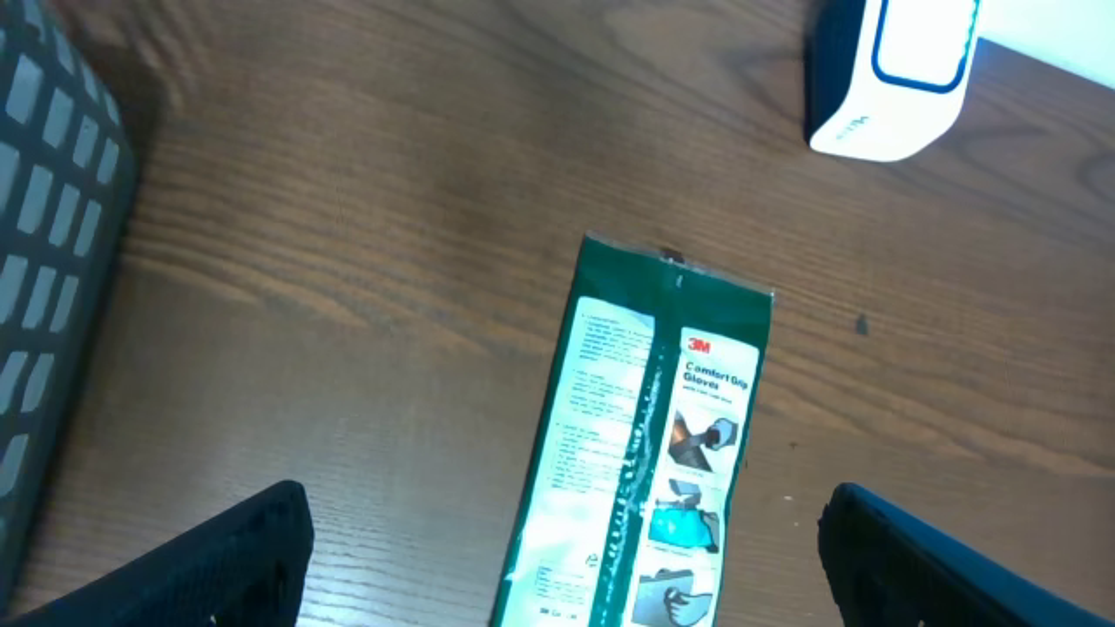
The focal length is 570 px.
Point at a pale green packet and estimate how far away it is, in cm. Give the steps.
Pixel: (624, 511)
Endpoints: (540, 430), (733, 476)
Span in pixels = √((733 - 540)² + (476 - 430)²) = 198 px
True span ≈ 13.0 cm
Depth = focal length × true span / span in pixels = 570 × 13.0 / 198 = 37.4 cm
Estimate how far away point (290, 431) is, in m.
0.320
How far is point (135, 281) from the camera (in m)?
0.313
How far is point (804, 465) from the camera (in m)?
0.390
